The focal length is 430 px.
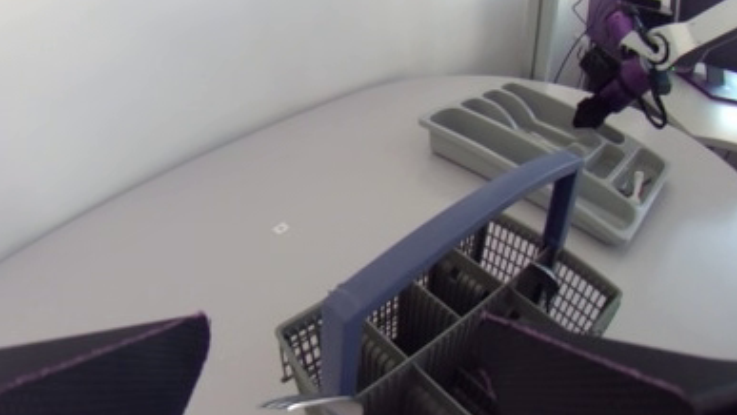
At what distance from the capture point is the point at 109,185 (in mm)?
612

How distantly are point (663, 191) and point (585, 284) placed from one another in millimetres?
423

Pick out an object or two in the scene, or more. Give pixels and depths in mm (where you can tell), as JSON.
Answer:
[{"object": "silver handle", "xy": [309, 404]}, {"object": "grey cutlery basket", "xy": [456, 377], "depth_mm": 316}]

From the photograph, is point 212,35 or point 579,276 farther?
point 212,35

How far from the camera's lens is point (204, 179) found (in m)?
0.640

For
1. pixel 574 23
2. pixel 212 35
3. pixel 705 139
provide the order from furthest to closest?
pixel 574 23 > pixel 705 139 > pixel 212 35

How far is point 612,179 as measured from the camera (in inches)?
21.68

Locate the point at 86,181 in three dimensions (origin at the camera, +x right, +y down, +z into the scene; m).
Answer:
(-0.445, -0.046, 0.579)

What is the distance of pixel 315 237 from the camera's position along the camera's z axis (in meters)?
0.527

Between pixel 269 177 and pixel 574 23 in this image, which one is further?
pixel 574 23

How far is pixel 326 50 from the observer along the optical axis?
813 millimetres

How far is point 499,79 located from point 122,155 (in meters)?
0.828

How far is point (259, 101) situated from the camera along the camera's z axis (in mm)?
760

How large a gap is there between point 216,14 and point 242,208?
0.330 metres

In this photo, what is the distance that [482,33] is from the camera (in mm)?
1151

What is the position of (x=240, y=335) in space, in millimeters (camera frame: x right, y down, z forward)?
(-128, 129, 408)

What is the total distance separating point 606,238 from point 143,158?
2.298 ft

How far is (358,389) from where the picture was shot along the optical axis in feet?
1.008
